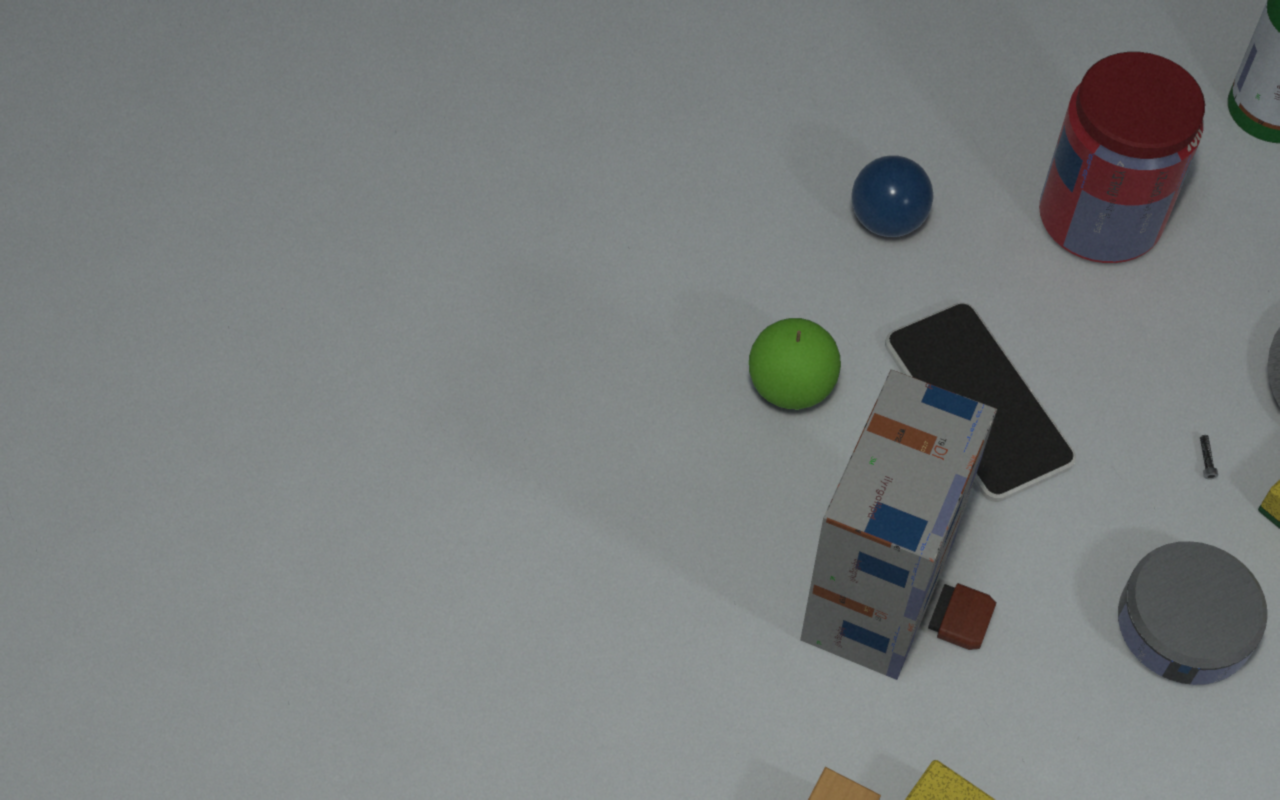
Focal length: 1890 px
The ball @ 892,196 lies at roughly 1.29 metres from the camera.
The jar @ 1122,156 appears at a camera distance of 1.22 metres.
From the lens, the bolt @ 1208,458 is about 1.23 metres away.
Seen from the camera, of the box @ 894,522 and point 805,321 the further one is point 805,321.
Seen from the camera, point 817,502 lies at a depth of 1.22 metres.
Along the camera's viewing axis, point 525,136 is 1.38 metres out.
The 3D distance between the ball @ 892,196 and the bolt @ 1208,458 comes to 0.27 metres.
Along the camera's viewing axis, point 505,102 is 1.39 metres out.
